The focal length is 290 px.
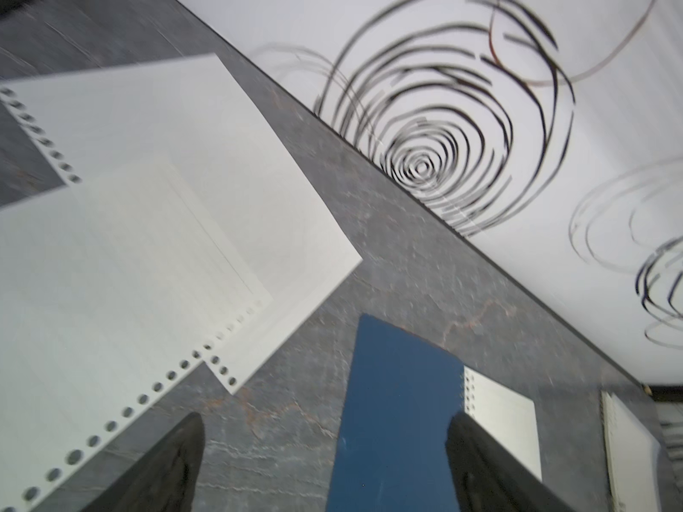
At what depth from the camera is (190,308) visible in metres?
0.203

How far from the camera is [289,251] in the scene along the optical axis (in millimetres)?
264

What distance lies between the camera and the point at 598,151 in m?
0.344

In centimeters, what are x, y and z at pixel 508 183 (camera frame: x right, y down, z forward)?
(22.5, -9.2, 40.1)

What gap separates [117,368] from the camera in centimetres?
17.0

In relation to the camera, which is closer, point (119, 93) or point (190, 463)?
point (190, 463)

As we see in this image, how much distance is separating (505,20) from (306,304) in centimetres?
31.1

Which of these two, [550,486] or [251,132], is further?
[550,486]

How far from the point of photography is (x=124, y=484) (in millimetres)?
61

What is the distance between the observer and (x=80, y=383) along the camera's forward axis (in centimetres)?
15.9

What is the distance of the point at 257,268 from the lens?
0.789 ft

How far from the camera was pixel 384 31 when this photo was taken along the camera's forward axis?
12.00 inches

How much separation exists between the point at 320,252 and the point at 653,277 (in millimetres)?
524

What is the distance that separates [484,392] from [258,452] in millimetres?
275

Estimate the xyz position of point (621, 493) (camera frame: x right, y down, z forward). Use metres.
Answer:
(0.412, 0.328, 0.439)

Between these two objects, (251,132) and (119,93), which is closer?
(119,93)
